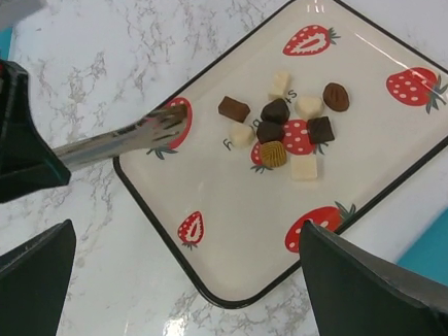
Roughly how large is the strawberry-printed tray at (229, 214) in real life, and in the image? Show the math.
Physical size ≈ 35.3 cm
Edges: (163, 239), (404, 44)
Apparent size = √((404 - 163)² + (239 - 44)²) = 310 px
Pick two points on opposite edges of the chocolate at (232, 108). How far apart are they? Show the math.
Physical size ≈ 3.7 cm
Edges: (220, 104), (248, 115)
Apparent size = √((248 - 220)² + (115 - 104)²) = 30 px
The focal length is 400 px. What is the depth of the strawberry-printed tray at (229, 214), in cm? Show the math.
Distance from the camera = focal length · physical size / apparent size = 400 · 35.3 / 310 = 45.5 cm
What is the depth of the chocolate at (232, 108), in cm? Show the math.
Distance from the camera = focal length · physical size / apparent size = 400 · 3.7 / 30 = 49.3 cm
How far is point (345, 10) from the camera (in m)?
0.501
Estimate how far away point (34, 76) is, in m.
0.638
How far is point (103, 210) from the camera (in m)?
0.507
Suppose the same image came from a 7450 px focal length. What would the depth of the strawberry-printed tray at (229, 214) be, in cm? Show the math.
Distance from the camera = focal length · physical size / apparent size = 7450 · 35.3 / 310 = 848.3 cm
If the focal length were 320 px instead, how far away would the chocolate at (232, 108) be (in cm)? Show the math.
Distance from the camera = focal length · physical size / apparent size = 320 · 3.7 / 30 = 39.5 cm
